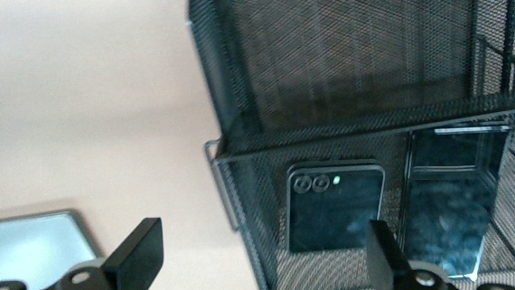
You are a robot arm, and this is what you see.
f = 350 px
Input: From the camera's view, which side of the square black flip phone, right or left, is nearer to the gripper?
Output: left
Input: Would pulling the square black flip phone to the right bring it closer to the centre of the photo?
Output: no
